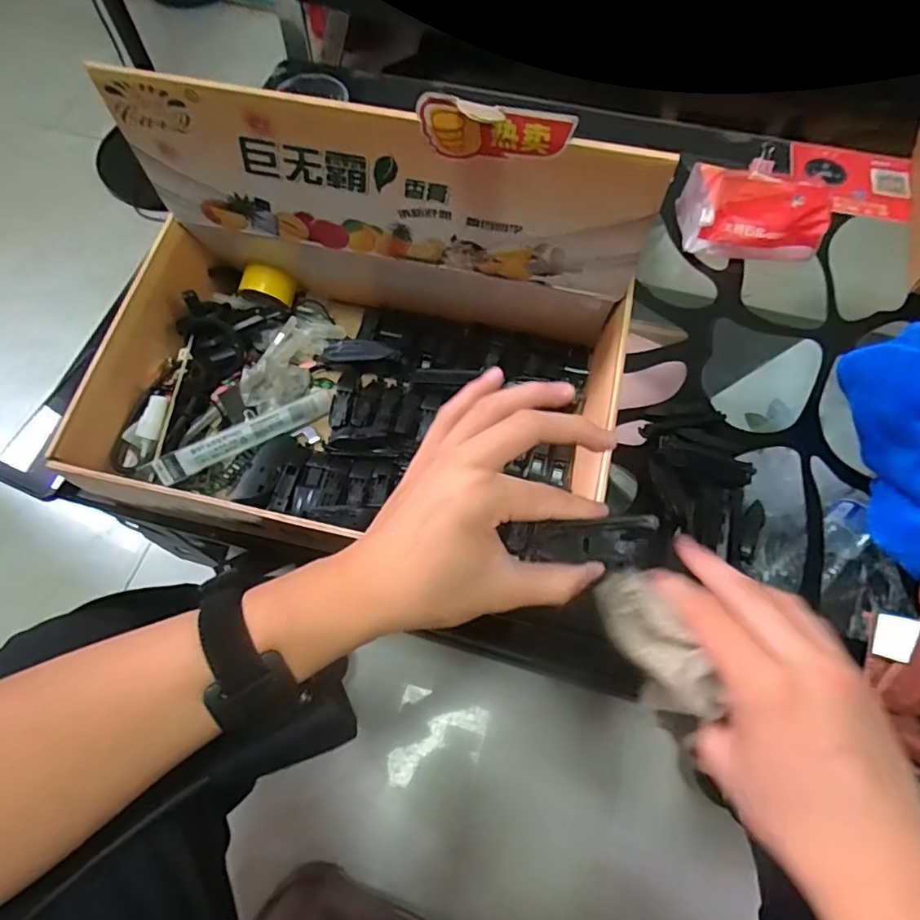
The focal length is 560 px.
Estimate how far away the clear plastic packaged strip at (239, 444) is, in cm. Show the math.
Edges: (149, 479), (333, 397)
True size ≈ 18.3 cm
Apparent size = √((333 - 149)² + (479 - 397)²) = 201 px
Distance = focal length × true size / apparent size = 560 × 18.3 / 201 = 51.0 cm
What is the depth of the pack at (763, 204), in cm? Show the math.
Edges: (675, 208), (832, 211)
True size ≈ 17.8 cm
Apparent size = √((832 - 675)² + (211 - 208)²) = 157 px
Distance = focal length × true size / apparent size = 560 × 17.8 / 157 = 63.5 cm
